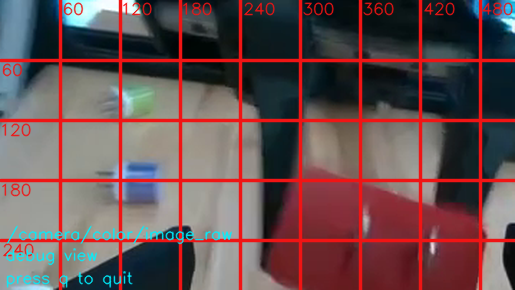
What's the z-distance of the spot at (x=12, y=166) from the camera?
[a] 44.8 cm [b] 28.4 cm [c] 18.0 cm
[a] 44.8 cm
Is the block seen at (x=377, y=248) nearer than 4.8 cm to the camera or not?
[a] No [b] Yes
[a] No
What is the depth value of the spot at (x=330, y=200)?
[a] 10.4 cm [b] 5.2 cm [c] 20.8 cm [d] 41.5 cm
[a] 10.4 cm
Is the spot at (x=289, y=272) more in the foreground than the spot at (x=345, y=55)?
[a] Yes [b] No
[a] Yes
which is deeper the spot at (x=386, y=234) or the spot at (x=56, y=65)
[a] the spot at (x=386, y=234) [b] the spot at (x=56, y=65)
[b] the spot at (x=56, y=65)
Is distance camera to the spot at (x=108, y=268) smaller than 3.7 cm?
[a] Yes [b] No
[b] No
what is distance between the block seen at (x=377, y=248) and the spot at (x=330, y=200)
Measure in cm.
1.5 cm.
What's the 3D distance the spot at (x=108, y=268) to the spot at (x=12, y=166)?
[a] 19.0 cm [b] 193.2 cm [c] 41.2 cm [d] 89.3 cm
[c] 41.2 cm
